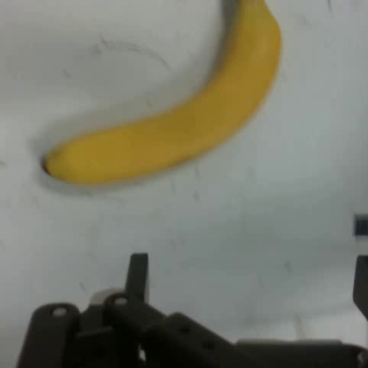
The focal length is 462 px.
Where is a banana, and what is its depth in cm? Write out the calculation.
Position in the image: (178, 123)
Edge pixels: (89, 184), (280, 31)
Size in the image = sqrt((280 - 89)**2 + (184 - 31)**2) = 245 px
Actual size ~ 16.6 cm
Distance = focal length * actual size / size in the image = 462 * 16.6 / 245 = 31.3 cm
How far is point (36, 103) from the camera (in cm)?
31.9
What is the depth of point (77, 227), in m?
0.341
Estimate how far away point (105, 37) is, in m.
0.319
